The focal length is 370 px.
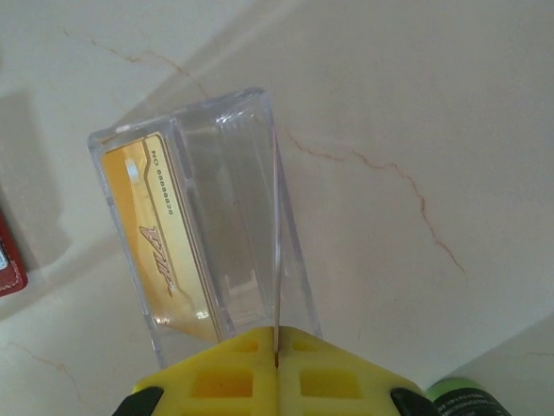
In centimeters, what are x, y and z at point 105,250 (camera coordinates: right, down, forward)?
(-8.7, 2.1, 18.4)

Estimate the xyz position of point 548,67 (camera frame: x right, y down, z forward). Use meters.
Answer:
(0.137, -0.071, 0.188)

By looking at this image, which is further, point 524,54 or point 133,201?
point 524,54

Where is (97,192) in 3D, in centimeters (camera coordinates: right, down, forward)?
(-8.8, -0.7, 17.9)

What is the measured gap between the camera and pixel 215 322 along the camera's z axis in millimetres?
145

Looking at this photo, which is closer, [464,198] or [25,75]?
[25,75]

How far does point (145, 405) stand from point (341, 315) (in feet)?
0.51

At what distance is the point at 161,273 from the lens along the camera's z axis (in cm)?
16.1

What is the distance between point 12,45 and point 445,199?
0.22m

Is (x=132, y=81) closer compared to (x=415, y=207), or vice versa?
(x=132, y=81)

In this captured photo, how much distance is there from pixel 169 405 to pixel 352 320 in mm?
158

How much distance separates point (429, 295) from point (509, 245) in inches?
2.02

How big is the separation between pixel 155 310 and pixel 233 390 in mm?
132

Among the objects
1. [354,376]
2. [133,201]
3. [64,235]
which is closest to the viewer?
[354,376]

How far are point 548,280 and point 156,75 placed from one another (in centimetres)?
23.6

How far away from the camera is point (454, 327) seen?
0.680 feet

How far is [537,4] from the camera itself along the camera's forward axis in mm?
183

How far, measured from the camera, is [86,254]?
18.3 centimetres

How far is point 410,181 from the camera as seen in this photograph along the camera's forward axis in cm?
19.2

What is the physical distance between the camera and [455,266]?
20.1 centimetres

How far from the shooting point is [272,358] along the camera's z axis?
0.239 ft

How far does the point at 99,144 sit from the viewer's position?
176 mm

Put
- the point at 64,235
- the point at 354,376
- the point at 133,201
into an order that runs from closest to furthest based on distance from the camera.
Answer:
1. the point at 354,376
2. the point at 133,201
3. the point at 64,235
